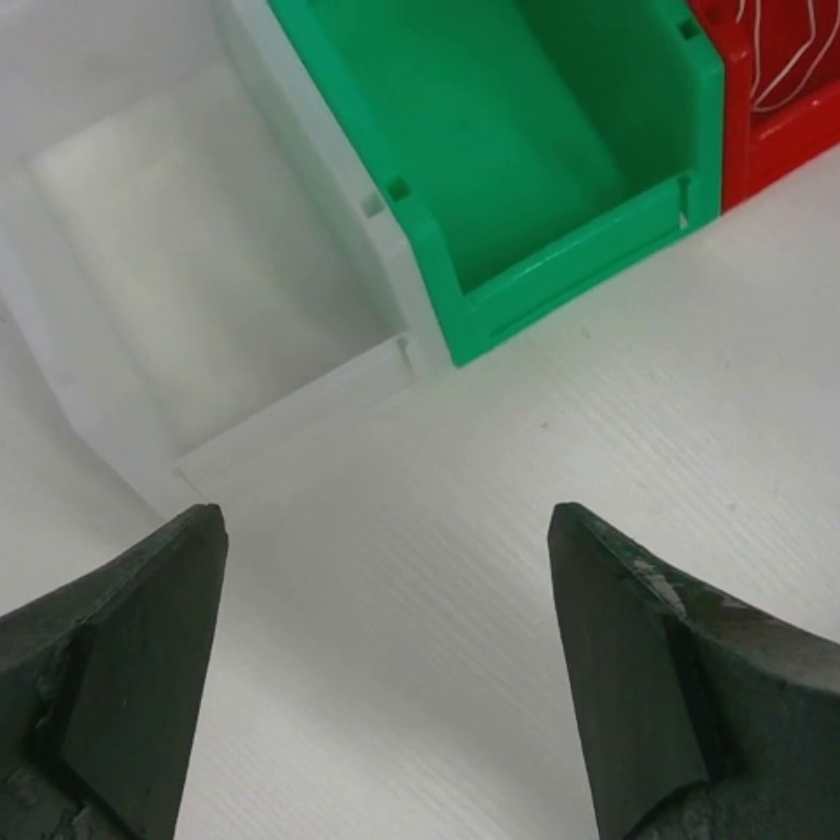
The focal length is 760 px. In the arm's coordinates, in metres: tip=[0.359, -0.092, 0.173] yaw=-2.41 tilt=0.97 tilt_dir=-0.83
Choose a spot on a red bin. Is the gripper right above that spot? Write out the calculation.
Red bin: at (793, 62)
Spot straight below the gripper: (395, 503)
Offset right in the picture ~ 0.174 m
Offset up in the picture ~ 0.188 m
Picture right, in the arm's axes = (cos(yaw), sin(yaw)) = (cos(-2.41), sin(-2.41)) = (-0.744, -0.668)
Picture up, in the arm's axes = (-sin(yaw), cos(yaw)) = (0.668, -0.744)
Move = offset right * picture right + offset up * picture up = 0.174 * (-0.744, -0.668) + 0.188 * (0.668, -0.744) = (-0.004, -0.256) m
Target = tip + move = (0.359, -0.092) + (-0.004, -0.256) = (0.355, -0.348) m
Distance to move = sqrt((-0.004)**2 + (-0.256)**2) = 0.256 m
Lined up (within 0.02 m)? 0.256 >= 0.02, so no
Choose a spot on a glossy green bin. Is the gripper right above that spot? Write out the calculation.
Glossy green bin: at (529, 109)
Spot straight below the gripper: (395, 503)
Offset right in the picture ~ 0.060 m
Offset up in the picture ~ 0.169 m
Picture right, in the arm's axes = (cos(yaw), sin(yaw)) = (cos(-2.41), sin(-2.41)) = (-0.744, -0.668)
Picture up, in the arm's axes = (-sin(yaw), cos(yaw)) = (0.668, -0.744)
Move = offset right * picture right + offset up * picture up = 0.060 * (-0.744, -0.668) + 0.169 * (0.668, -0.744) = (0.068, -0.166) m
Target = tip + move = (0.359, -0.092) + (0.068, -0.166) = (0.427, -0.258) m
Distance to move = sqrt(0.068**2 + (-0.166)**2) = 0.179 m
Lined up (within 0.02 m)? 0.179 >= 0.02, so no
